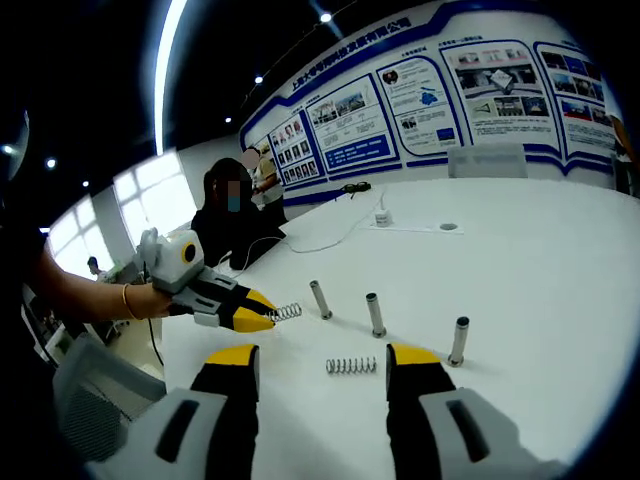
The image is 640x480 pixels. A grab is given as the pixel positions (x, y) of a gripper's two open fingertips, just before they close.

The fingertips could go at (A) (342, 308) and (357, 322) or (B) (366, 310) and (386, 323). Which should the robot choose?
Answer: B

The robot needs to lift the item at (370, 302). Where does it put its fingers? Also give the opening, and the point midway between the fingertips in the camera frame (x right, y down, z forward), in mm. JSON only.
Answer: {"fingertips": [[361, 320], [390, 313]], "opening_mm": 33, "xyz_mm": [58, 76, 218]}

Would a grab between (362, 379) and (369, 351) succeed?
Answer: Yes

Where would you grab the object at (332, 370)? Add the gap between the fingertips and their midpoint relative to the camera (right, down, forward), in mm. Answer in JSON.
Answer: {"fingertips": [[316, 368], [387, 361]], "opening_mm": 77, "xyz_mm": [29, 124, 194]}

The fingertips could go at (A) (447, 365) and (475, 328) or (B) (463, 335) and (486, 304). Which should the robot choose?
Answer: A

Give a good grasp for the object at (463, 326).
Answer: [[445, 336], [473, 350]]

